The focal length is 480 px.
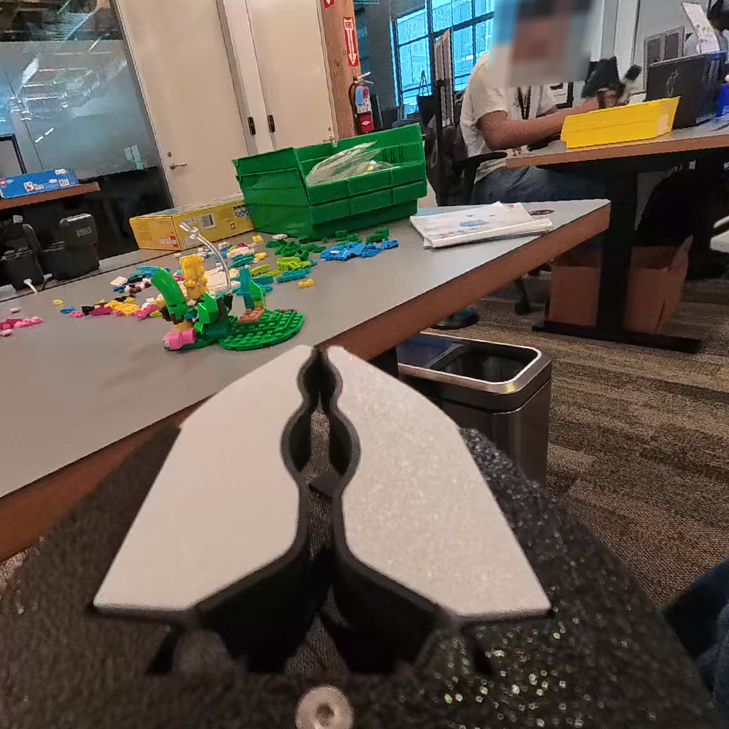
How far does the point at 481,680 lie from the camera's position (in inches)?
2.31

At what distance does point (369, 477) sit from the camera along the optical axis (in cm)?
8.4

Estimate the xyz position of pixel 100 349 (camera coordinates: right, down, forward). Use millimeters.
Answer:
(-226, -13, 386)

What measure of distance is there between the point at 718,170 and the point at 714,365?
61.5 centimetres

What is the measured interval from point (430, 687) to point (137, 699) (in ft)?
0.104

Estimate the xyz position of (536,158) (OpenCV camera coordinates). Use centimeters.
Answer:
(58.3, -71.4, 177.3)

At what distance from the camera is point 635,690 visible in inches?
2.26

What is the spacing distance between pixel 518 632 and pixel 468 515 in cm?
1.9

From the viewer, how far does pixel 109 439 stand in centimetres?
24.0

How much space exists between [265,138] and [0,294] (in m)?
4.564

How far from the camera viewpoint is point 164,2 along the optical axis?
3897mm

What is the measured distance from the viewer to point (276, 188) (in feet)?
2.446

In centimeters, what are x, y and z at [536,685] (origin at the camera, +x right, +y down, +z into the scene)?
(2.0, 3.8, 5.6)

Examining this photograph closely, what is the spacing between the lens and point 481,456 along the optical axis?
0.091 m

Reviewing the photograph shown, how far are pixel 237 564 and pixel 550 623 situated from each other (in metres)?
0.043

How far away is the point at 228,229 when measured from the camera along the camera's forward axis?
885 mm

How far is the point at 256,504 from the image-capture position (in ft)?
0.250
